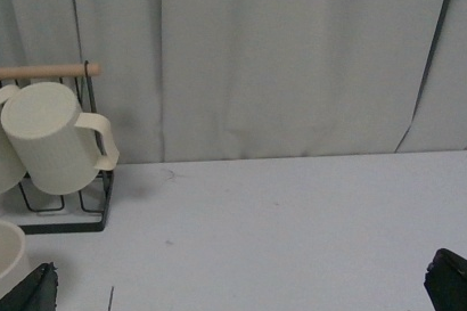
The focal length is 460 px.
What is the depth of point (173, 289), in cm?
44.8
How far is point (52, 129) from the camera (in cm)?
42.4
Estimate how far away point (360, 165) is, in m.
0.644
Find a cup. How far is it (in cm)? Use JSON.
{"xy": [50, 132], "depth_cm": 42.2}
